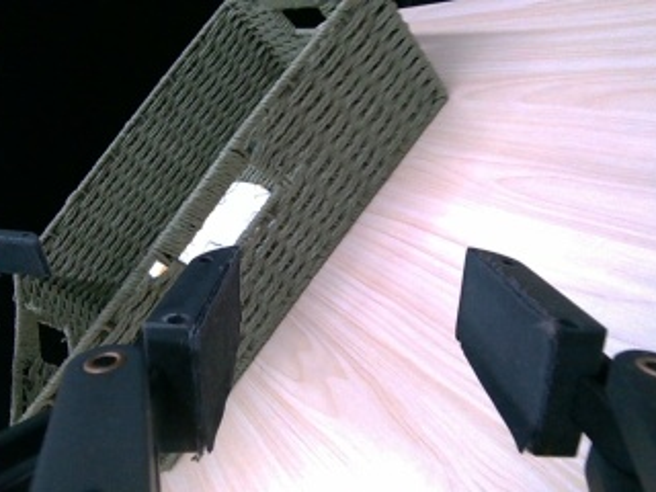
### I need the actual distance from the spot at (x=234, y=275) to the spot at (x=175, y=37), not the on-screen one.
112.1 centimetres

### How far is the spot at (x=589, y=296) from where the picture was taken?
22.8 centimetres

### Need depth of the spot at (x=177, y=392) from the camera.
6.9 centimetres

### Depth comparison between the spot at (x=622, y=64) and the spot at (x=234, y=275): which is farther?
the spot at (x=622, y=64)

